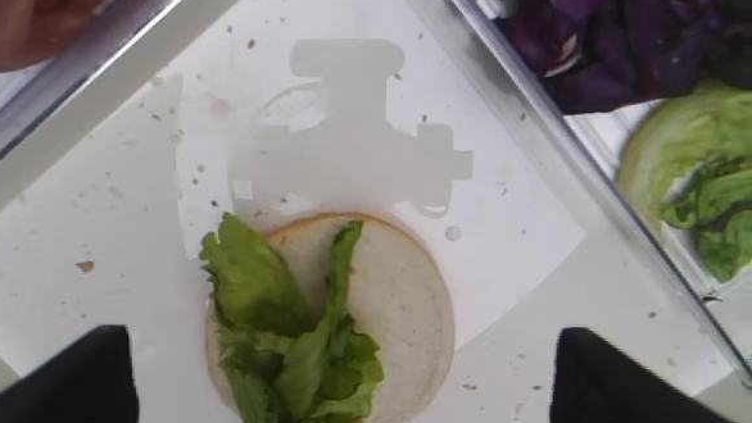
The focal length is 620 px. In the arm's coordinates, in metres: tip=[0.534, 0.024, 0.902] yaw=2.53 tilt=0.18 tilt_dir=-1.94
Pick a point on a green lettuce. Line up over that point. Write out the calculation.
Green lettuce: pixel (306, 376)
Spot straight below the gripper: (354, 233)
Gap right in the image ≈ -0.015 m
Gap up in the image ≈ -0.045 m
Image right, in the arm's axes = (cos(yaw), sin(yaw)) = (cos(2.53), sin(2.53)) = (-0.819, 0.574)
Image up, in the arm's axes = (-sin(yaw), cos(yaw)) = (-0.574, -0.819)
Move = gap right * image right + gap up * image up = -0.015 * (-0.819, 0.574) + (-0.045) * (-0.574, -0.819) = (0.038, 0.028) m
New position = tip + move = (0.534, 0.024) + (0.038, 0.028) = (0.572, 0.052) m
Length of the move = sqrt(0.038^2 + 0.028^2) = 0.047 m
Lined up to begin with (within 0.02 m)? 0.047 >= 0.02, so no
